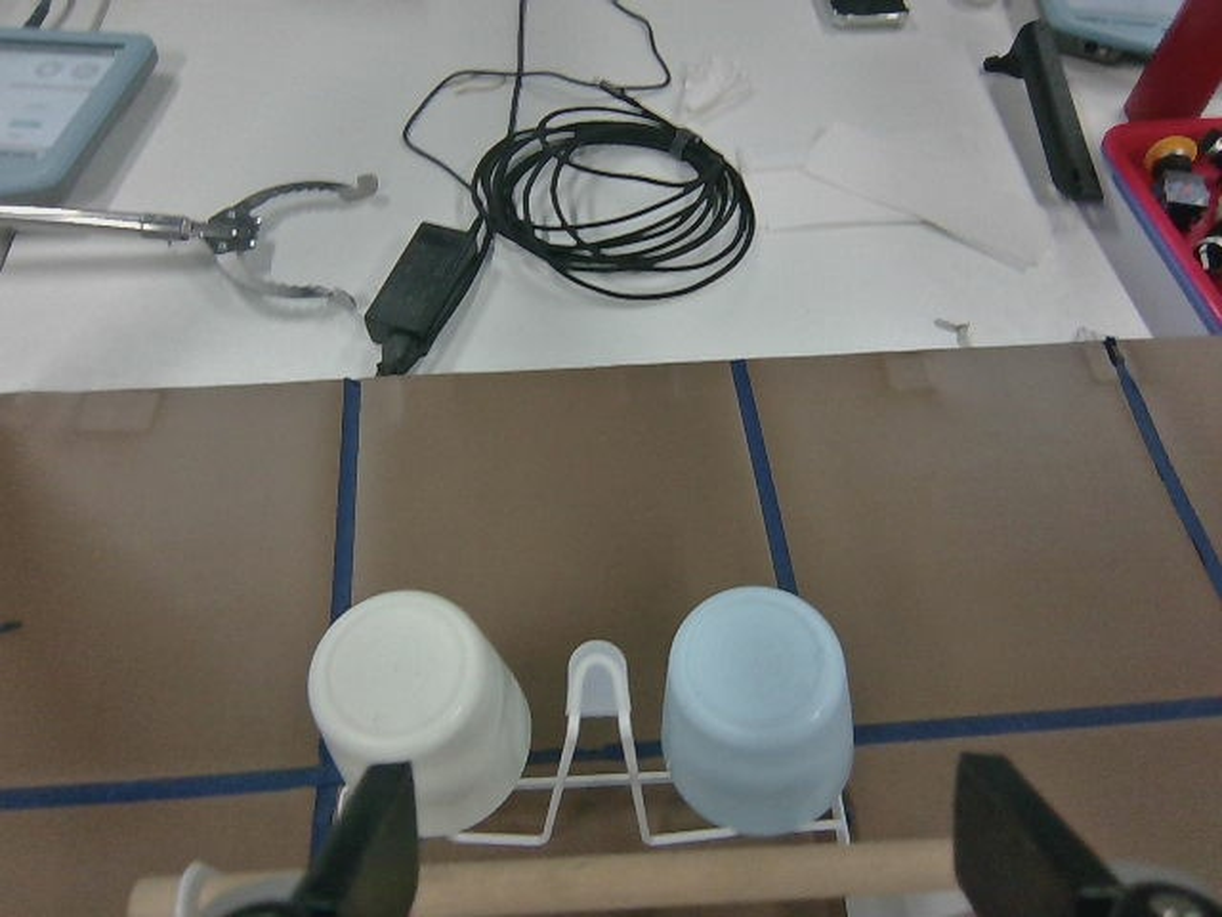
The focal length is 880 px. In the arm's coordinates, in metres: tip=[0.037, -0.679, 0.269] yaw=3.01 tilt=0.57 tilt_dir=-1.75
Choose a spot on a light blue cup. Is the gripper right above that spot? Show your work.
Light blue cup: pixel (757, 717)
Where the gripper would land: (628, 861)
Error right in the image ~ 0.040 m
Error up in the image ~ 0.038 m
Image right, in the arm's axes = (cos(yaw), sin(yaw)) = (cos(3.01), sin(3.01)) = (-0.991, 0.131)
Image up, in the arm's axes = (-sin(yaw), cos(yaw)) = (-0.131, -0.991)
Move = error right * image right + error up * image up = 0.040 * (-0.991, 0.131) + 0.038 * (-0.131, -0.991) = (-0.045, -0.032) m
New position = tip + move = (0.037, -0.679) + (-0.045, -0.032) = (-0.008, -0.711) m
Distance to move = sqrt((-0.045)**2 + (-0.032)**2) = 0.055 m
Lined up (within 0.02 m)? 0.055 >= 0.02, so no
